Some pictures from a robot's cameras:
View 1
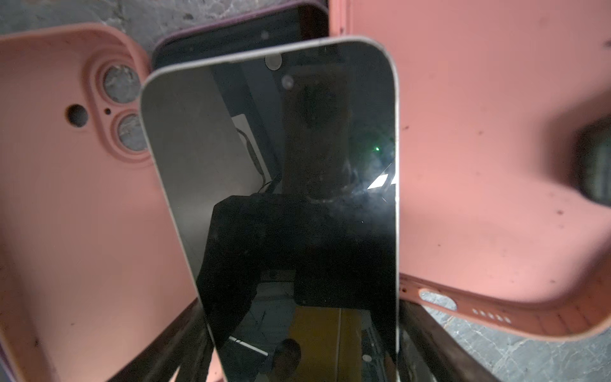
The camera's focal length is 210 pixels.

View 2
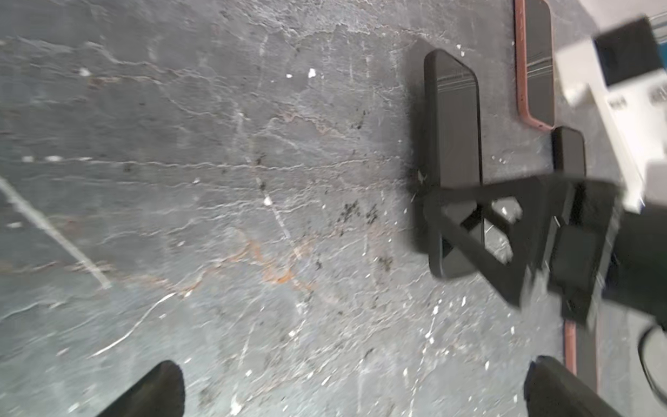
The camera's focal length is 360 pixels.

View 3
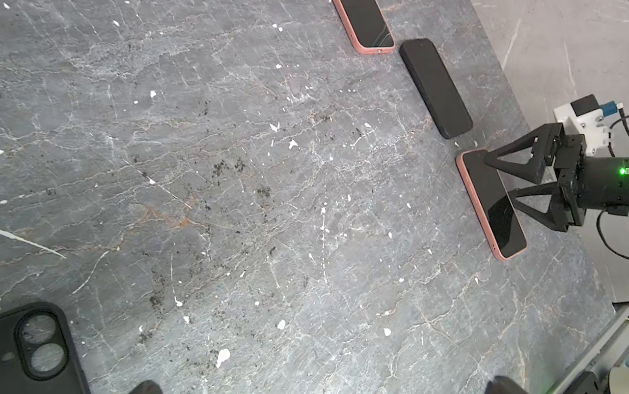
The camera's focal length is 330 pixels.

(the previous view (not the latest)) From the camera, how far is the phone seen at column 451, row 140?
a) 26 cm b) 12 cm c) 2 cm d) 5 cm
a) 26 cm
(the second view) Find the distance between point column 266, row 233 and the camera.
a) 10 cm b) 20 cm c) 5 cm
b) 20 cm
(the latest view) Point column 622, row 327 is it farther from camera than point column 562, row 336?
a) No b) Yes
b) Yes
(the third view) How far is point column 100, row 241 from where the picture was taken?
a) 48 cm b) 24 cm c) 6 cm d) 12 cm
b) 24 cm
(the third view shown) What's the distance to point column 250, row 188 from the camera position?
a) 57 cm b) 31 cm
b) 31 cm
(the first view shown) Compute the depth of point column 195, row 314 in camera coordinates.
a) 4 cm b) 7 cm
b) 7 cm
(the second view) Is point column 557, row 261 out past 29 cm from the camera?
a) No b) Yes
a) No
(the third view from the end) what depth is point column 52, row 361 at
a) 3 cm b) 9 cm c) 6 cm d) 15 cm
b) 9 cm
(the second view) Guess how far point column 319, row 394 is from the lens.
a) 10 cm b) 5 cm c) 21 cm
c) 21 cm
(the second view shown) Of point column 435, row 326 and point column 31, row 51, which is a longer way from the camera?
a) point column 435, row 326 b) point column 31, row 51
a) point column 435, row 326
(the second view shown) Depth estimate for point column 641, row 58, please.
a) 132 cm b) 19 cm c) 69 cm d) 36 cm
b) 19 cm
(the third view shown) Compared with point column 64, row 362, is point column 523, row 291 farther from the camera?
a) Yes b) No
a) Yes
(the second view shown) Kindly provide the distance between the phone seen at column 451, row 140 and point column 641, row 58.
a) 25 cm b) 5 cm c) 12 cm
c) 12 cm
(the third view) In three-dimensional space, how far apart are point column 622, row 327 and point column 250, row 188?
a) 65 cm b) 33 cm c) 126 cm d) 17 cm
a) 65 cm
